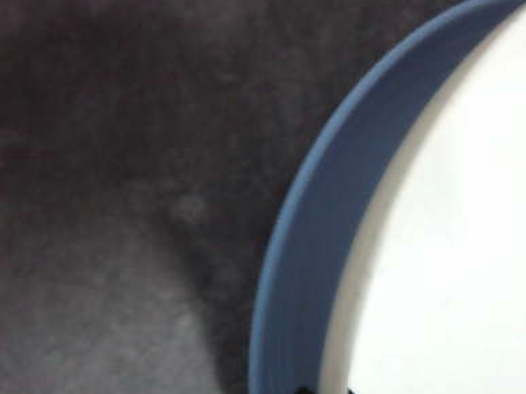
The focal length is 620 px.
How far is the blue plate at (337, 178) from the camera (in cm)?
18.5
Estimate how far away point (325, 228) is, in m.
0.17
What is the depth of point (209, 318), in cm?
16.9
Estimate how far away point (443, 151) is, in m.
0.14
